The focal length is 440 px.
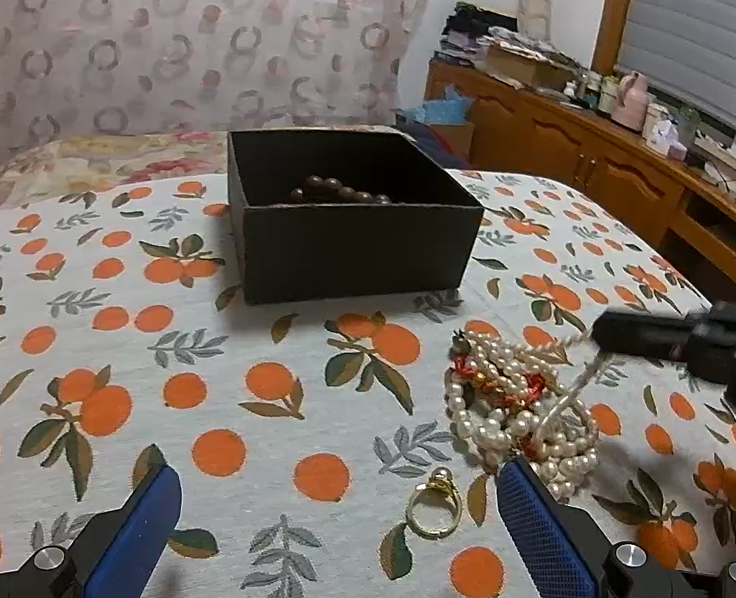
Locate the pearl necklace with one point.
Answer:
[520,411]

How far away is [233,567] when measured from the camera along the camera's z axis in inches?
4.71

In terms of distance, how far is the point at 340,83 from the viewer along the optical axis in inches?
79.56

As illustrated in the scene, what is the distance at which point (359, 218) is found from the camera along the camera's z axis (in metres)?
0.211

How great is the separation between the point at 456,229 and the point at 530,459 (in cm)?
12.5

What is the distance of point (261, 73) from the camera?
1859 millimetres

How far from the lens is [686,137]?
4.222 feet

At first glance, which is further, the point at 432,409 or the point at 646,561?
the point at 432,409

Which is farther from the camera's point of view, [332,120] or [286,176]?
[332,120]

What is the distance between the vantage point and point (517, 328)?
0.810ft

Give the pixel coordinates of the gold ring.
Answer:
[434, 508]

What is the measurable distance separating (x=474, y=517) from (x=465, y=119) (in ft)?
6.796

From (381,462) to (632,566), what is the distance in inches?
4.47

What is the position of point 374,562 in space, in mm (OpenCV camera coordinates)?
(3, 88, 130)

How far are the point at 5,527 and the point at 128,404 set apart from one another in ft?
0.251

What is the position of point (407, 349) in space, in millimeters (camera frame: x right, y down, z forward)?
(20, 25, 217)

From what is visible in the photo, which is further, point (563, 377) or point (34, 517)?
point (563, 377)

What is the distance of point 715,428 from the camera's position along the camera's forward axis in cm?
20.6

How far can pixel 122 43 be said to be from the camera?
1486 mm
